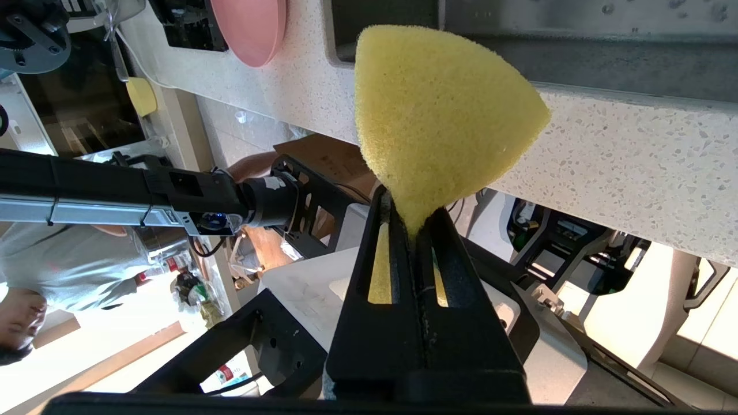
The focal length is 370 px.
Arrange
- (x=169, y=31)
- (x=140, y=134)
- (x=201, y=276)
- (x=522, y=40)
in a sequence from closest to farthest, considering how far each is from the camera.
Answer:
1. (x=522, y=40)
2. (x=169, y=31)
3. (x=140, y=134)
4. (x=201, y=276)

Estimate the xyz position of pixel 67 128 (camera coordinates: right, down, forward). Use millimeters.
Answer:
(-939, -241, 1144)

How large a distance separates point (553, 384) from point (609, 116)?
0.28 metres

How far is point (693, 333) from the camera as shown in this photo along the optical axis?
1.06m

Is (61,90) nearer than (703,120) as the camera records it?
No

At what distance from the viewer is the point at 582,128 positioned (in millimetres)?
284

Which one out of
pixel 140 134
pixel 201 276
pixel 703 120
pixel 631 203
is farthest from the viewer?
pixel 201 276

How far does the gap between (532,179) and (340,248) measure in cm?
33.5

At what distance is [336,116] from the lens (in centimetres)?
50.4

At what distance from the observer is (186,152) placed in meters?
1.21

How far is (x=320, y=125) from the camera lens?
0.54 m

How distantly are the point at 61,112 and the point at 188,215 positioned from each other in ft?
3.16

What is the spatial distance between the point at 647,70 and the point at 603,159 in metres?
0.10

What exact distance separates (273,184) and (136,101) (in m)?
0.82

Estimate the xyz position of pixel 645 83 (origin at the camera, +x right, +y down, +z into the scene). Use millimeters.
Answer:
(208, -93, 277)

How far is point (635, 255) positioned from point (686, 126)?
851 millimetres

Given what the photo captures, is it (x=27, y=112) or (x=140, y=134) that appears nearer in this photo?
(x=27, y=112)

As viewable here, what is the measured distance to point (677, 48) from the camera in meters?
0.35

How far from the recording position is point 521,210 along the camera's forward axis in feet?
3.54

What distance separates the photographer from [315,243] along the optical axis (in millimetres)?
645

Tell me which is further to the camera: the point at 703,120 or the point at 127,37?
the point at 127,37

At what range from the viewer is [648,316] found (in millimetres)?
896

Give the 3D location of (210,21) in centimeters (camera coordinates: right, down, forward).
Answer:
(-28.7, -33.4, 66.6)
